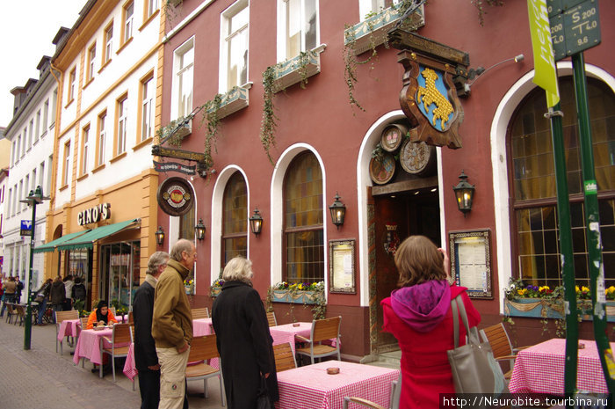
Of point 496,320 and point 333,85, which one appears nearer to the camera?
point 496,320

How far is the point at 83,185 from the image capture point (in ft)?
64.1

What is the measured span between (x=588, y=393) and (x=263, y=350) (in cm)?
230

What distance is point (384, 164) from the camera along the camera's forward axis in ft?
25.2

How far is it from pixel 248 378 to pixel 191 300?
28.8 ft

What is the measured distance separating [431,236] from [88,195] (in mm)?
15056

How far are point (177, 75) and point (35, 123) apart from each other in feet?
60.9

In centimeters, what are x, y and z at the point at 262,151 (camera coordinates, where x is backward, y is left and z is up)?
(-1012, 96, 112)

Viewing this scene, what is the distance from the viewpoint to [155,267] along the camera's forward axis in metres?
5.01

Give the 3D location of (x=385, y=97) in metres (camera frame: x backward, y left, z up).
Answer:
(-7.53, -1.23, 1.70)

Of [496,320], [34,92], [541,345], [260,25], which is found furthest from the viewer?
[34,92]

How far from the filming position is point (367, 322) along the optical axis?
7.48 metres

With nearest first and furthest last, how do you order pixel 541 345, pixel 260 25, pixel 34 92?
pixel 541 345
pixel 260 25
pixel 34 92

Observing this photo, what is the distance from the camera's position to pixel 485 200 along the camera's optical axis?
6.12 metres

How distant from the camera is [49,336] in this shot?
44.1 feet

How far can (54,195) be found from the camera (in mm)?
22953

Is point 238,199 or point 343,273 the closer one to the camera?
point 343,273

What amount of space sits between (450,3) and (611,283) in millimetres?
4264

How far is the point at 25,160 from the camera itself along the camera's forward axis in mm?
29312

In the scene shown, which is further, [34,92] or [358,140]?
[34,92]

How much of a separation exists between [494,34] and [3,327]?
1767cm

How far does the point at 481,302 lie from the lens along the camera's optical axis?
602 centimetres

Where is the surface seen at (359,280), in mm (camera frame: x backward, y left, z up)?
(-7602, -835, -1207)
